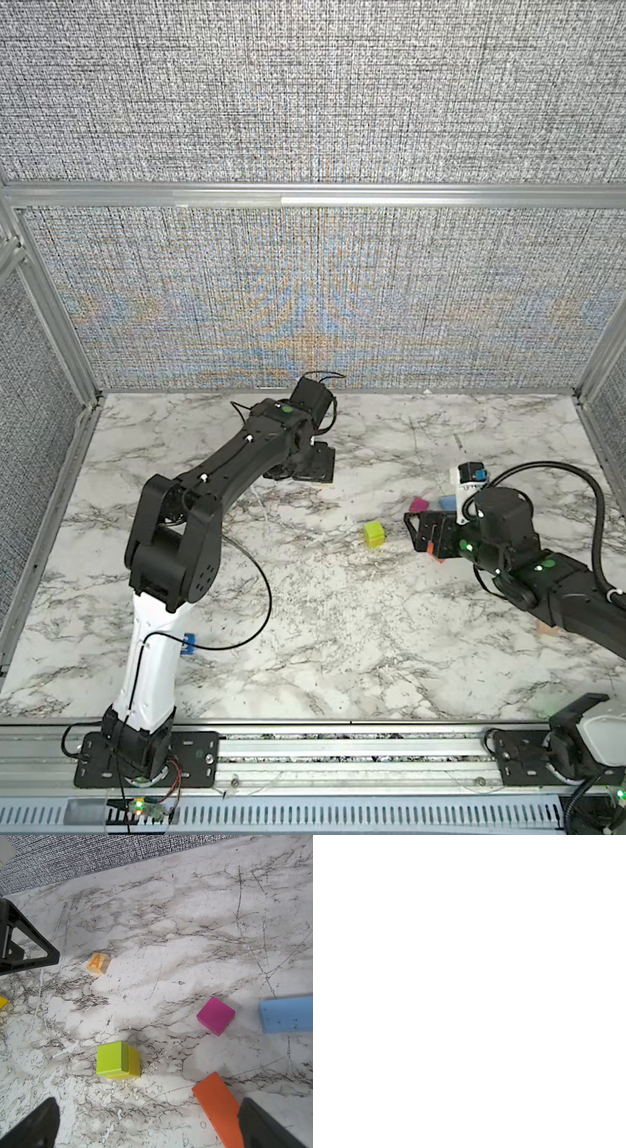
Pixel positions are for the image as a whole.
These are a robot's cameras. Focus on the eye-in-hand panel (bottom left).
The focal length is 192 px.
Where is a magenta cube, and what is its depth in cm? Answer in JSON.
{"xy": [215, 1014], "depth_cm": 21.2}
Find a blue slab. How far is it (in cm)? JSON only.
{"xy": [299, 1013], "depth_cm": 18.3}
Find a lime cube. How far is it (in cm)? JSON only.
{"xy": [113, 1057], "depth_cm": 19.9}
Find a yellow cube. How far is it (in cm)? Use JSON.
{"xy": [135, 1063], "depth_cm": 22.1}
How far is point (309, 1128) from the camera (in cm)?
16.0
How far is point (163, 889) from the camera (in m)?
0.355
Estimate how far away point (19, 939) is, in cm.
47.1
